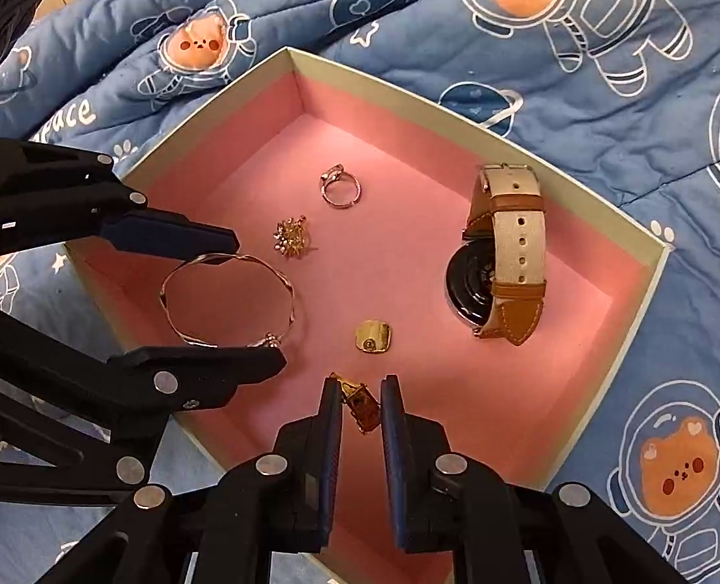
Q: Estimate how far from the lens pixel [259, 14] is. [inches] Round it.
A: 7 inches
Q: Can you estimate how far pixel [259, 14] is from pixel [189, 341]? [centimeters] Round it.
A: 19 centimeters
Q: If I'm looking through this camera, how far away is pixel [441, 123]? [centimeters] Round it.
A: 15 centimeters
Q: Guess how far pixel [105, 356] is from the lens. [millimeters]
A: 170 millimeters
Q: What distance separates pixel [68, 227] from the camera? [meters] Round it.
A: 0.11 meters
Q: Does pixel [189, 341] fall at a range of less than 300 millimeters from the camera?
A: Yes
